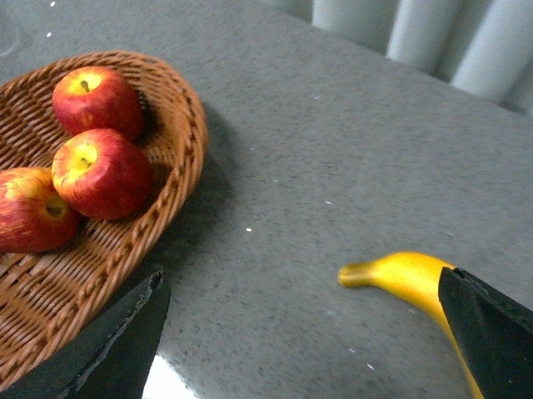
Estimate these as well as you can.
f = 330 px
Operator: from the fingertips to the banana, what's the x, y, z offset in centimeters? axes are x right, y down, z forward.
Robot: (8.9, 2.6, 12.3)
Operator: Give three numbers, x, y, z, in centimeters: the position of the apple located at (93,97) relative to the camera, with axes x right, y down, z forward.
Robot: (-14.8, -9.1, 28.2)
